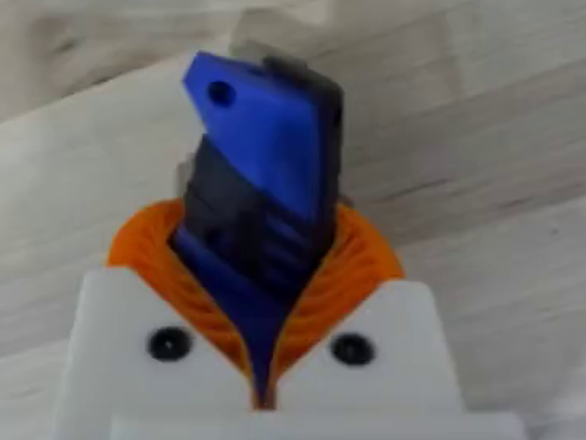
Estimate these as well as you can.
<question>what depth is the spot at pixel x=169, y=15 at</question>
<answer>7.6 inches</answer>
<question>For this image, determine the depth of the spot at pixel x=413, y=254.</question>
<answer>8.9 inches</answer>
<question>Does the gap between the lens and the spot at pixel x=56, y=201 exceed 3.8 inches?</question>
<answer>yes</answer>
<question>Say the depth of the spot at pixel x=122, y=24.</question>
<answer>7.6 inches</answer>
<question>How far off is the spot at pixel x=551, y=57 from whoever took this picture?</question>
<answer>7.7 inches</answer>
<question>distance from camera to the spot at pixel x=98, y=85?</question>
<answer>8.0 inches</answer>
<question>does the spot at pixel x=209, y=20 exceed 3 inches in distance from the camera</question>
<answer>yes</answer>
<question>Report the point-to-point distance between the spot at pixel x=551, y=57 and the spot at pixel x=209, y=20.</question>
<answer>4.4 inches</answer>
